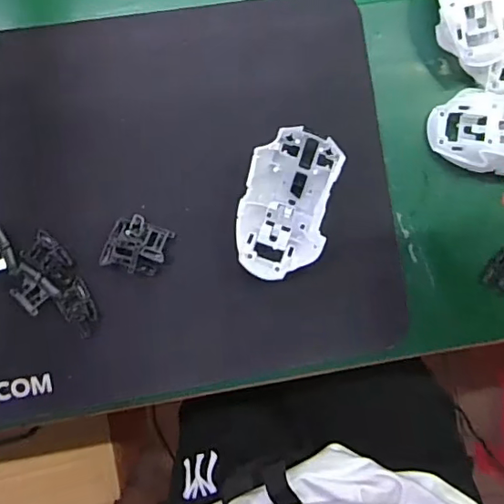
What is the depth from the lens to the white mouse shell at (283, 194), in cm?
40.9
